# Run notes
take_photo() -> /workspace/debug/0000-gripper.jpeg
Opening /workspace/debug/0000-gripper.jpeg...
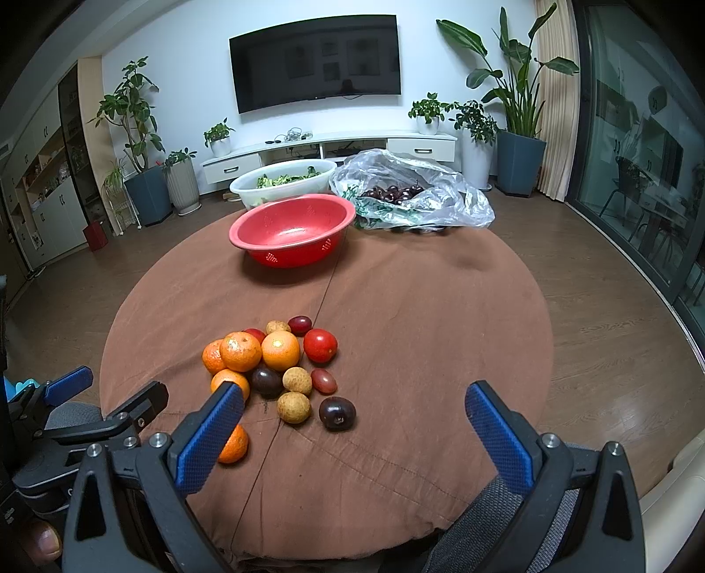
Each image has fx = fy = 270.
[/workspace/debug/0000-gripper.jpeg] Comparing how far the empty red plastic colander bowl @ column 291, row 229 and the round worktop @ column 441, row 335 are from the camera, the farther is the empty red plastic colander bowl.
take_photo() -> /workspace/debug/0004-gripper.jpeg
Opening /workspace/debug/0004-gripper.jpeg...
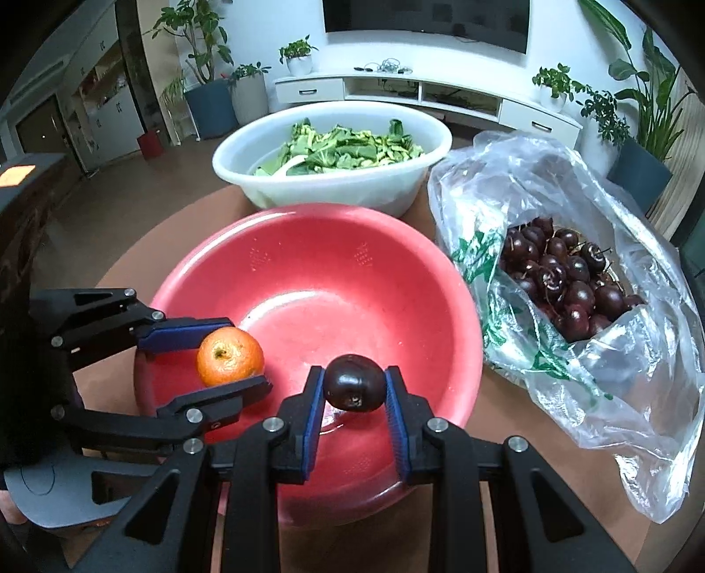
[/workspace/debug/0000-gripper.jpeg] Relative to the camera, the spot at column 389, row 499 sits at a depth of 15.9 cm.
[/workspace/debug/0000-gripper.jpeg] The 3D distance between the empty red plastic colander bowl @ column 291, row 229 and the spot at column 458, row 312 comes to 32.1 cm.
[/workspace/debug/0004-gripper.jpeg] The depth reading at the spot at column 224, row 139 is 177.3 cm.
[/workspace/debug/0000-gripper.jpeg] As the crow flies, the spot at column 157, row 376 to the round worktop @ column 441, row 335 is 32.7 cm.
